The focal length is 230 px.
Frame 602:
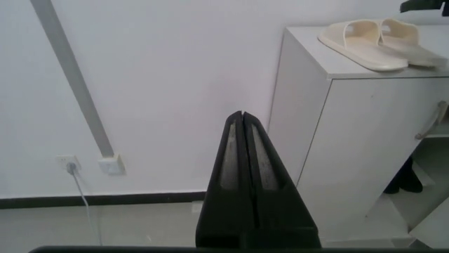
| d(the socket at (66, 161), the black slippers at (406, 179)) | 1170 millimeters |
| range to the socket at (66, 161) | 852 millimeters |
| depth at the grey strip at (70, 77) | 619 millimeters |
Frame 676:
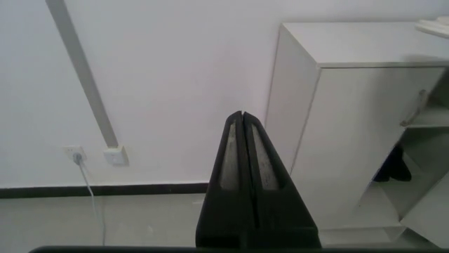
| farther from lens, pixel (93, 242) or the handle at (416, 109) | pixel (93, 242) |
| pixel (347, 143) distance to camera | 533 millimeters |
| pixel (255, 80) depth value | 733 millimeters |
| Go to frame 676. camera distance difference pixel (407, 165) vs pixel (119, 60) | 126 millimeters |
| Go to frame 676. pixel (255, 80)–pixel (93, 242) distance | 872 millimeters |
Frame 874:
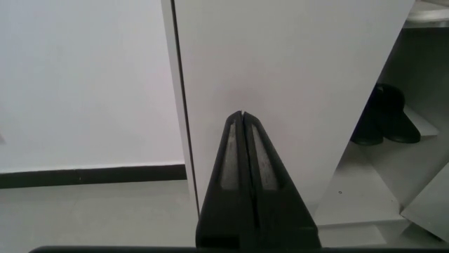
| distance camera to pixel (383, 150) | 613 millimeters |
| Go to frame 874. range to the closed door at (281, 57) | 252 millimeters |
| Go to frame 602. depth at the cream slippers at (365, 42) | 465 millimeters |
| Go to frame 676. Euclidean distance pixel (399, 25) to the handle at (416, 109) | 247 millimeters |
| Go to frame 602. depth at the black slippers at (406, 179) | 718 millimeters |
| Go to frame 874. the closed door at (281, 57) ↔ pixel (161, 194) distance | 629 millimeters |
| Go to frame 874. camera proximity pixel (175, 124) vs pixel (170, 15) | pixel (170, 15) |
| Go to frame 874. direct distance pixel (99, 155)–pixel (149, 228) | 266 millimeters |
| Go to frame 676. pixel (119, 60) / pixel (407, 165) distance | 1009 millimeters |
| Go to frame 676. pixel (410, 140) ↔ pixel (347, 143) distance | 466 millimeters |
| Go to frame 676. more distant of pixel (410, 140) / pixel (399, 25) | pixel (410, 140) |
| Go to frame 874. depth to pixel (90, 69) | 535 millimeters |
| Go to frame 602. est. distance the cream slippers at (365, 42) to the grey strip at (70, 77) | 721 millimeters |
